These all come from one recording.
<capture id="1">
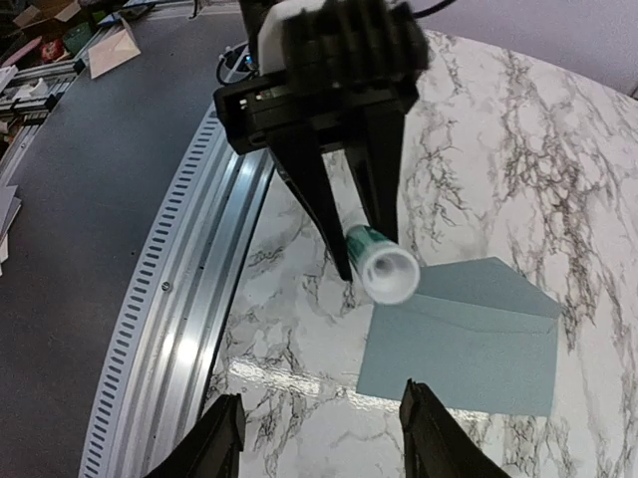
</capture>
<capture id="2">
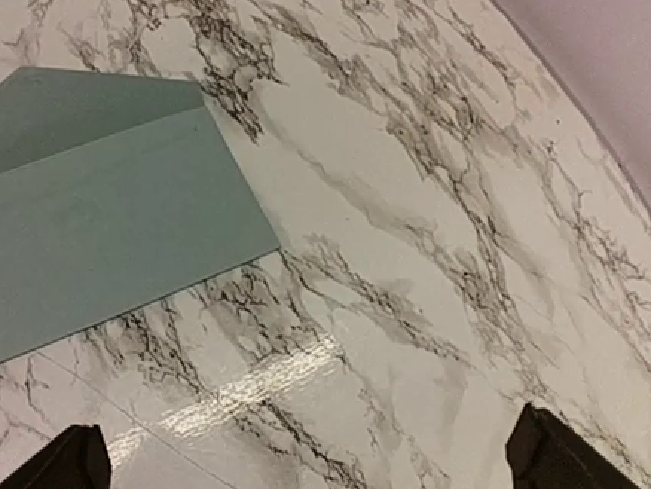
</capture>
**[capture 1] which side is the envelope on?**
Right

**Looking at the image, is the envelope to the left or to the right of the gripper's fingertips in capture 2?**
Left

